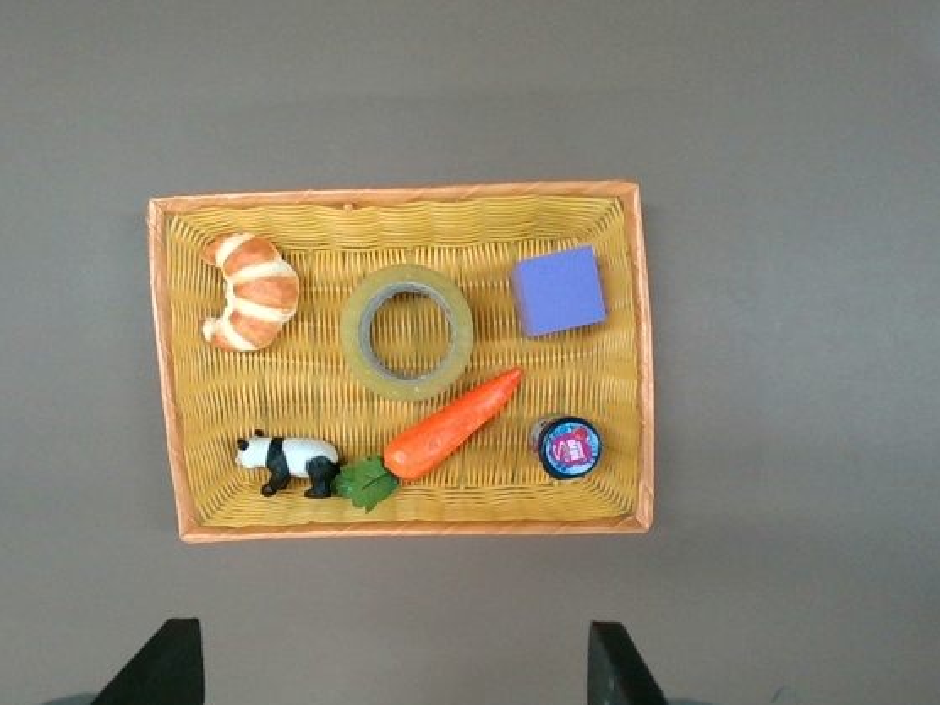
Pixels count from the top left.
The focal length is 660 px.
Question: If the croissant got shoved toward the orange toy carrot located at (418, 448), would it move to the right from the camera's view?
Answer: yes

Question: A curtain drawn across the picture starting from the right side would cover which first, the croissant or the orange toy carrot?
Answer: the orange toy carrot

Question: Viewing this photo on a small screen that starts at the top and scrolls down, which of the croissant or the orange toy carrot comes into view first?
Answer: the croissant

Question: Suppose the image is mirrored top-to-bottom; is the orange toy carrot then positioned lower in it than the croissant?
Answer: no

